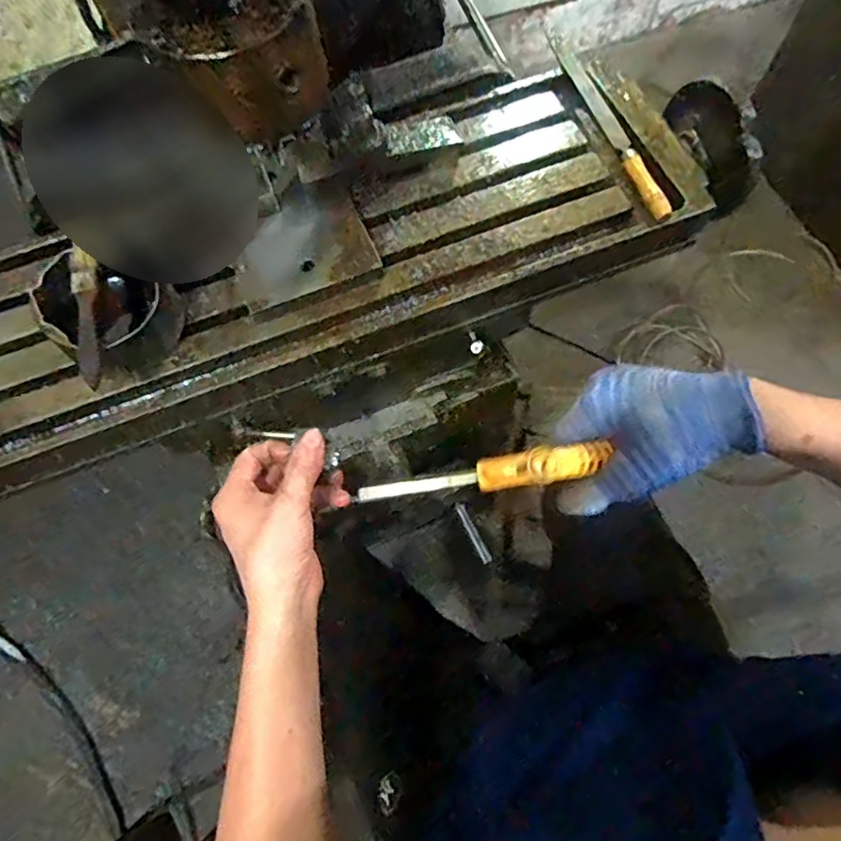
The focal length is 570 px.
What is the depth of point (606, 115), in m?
0.586
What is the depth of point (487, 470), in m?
0.350
